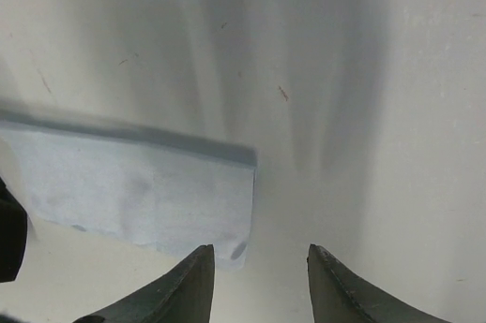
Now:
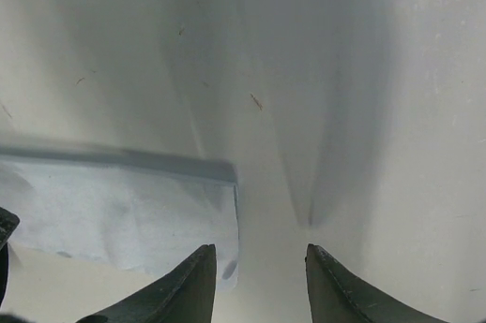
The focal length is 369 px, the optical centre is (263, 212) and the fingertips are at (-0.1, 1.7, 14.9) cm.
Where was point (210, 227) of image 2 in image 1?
[226, 208]
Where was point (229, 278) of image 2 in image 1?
[237, 259]
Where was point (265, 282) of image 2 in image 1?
[271, 265]
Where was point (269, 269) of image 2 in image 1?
[275, 252]
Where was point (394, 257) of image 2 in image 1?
[389, 246]
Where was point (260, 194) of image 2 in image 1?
[275, 179]
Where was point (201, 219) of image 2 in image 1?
[218, 200]
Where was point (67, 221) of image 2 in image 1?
[87, 195]
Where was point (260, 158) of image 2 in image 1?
[279, 145]
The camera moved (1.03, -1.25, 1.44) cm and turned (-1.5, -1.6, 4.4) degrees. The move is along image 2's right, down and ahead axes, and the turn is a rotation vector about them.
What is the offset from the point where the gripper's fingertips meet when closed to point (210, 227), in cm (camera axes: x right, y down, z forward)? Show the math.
Same point in image 1: (226, 208)
Lens distortion: small
Corrected for the turn = (226, 208) rotated by (1.5, 1.6, -4.4) degrees = (236, 201)
Parallax in x = 236 − 210 = 26 px
Pixels from centre = 236 − 263 = -27 px
Depth = (focal length × move right − pixels from centre × move ahead) ÷ parallax = (369 × 1.03 − (-27) × 1.44) ÷ 26 = (380.07 − (-38.88)) ÷ 26 = 418.95 ÷ 26 = 16.1 cm
Right of the camera = (x − centre x) × depth ÷ focal length = (210 − 263) × 16.1 ÷ 369 = -2.3 cm
Down from the camera = (y − centre y) × depth ÷ focal length = (227 − 212) × 16.1 ÷ 369 = 0.7 cm
From the fingertips = (right, down, depth) − fingertips = (-2.3, 0.7, 16.1) − (-0.1, 1.7, 14.9) = (-2.2, -1.0, 1.2) cm
Between the fingers? maybe
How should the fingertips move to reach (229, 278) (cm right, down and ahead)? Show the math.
Same point in image 1: (237, 259)
Lens distortion: small
Corrected for the turn = (237, 259) rotated by (1.5, 1.6, -4.4) degrees = (251, 251)
Parallax in y = 251 − 278 = -27 px
Pixels from centre = 251 − 212 = 39 px
Depth = (focal length × move down − pixels from centre × move ahead) ÷ parallax = (369 × (-1.25) − 39 × 1.44) ÷ (-27) = (-461.25 − 56.16) ÷ (-27) = -517.41 ÷ (-27) = 19.2 cm
Right of the camera = (x − centre x) × depth ÷ focal length = (229 − 263) × 19.2 ÷ 369 = -1.8 cm
Down from the camera = (y − centre y) × depth ÷ focal length = (278 − 212) × 19.2 ÷ 369 = 3.4 cm
From the fingertips = (right, down, depth) − fingertips = (-1.8, 3.4, 19.2) − (-0.1, 1.7, 14.9) = (-1.7, 1.7, 4.3) cm
Between the fingers? no
